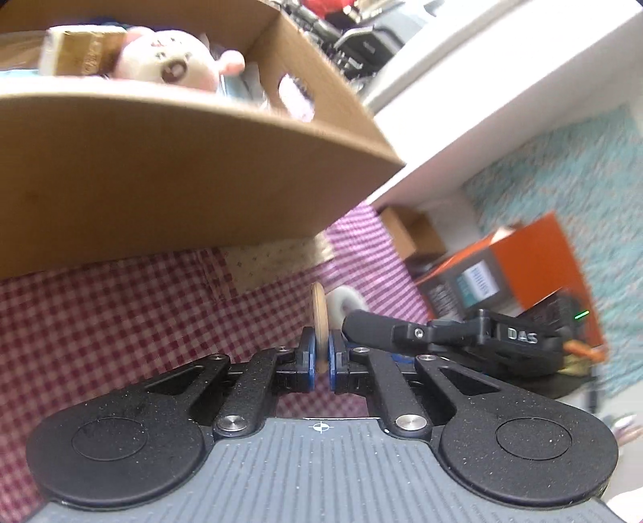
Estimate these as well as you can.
Of the two, the point at 160,326 and the point at 510,118, which is closest to the camera?
(1) the point at 510,118
(2) the point at 160,326

2

What depth would a depth sensor at the camera report for the point at 351,278?
(1) 110 mm
(2) 181 mm
(3) 67 mm
(4) 296 mm

4

Estimate the real-world distance between the point at 388,121 and the point at 475,133.
(1) 609 mm
(2) 302 mm

2

